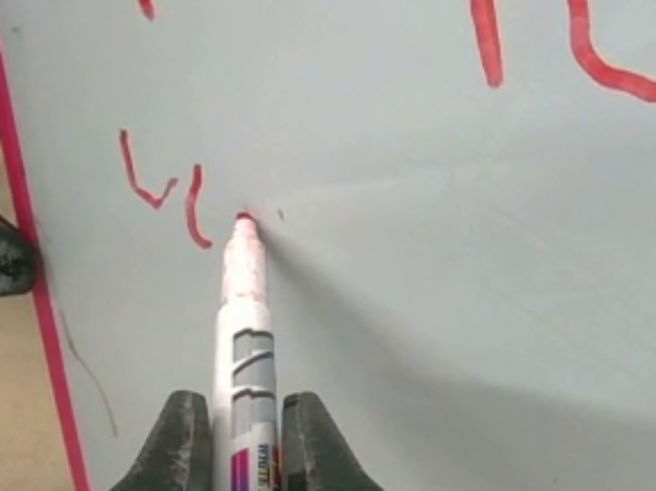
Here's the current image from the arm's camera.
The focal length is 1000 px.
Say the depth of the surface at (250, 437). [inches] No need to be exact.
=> 5 inches
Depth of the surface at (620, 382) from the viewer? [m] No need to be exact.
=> 0.16 metres
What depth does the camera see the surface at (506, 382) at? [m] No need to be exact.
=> 0.17 metres
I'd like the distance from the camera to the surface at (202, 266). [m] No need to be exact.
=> 0.21 metres
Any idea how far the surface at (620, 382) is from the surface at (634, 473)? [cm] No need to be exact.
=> 2 centimetres
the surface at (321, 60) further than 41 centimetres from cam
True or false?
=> false
